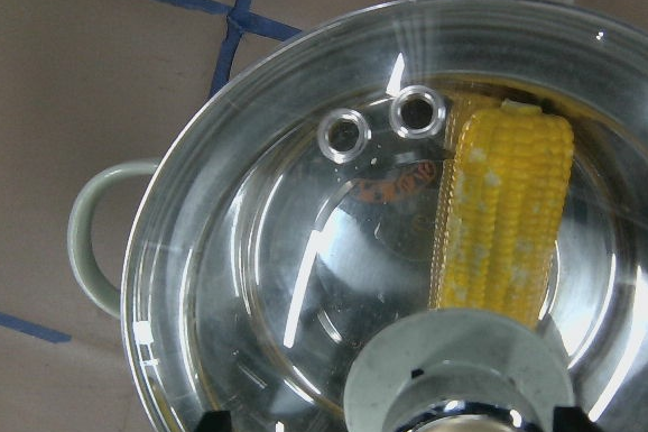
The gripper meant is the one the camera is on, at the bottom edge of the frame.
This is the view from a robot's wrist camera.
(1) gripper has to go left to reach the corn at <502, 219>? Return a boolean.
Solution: false
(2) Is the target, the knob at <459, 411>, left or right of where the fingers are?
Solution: right
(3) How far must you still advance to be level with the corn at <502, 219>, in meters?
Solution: 0.064 m
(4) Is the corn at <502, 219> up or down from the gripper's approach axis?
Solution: up
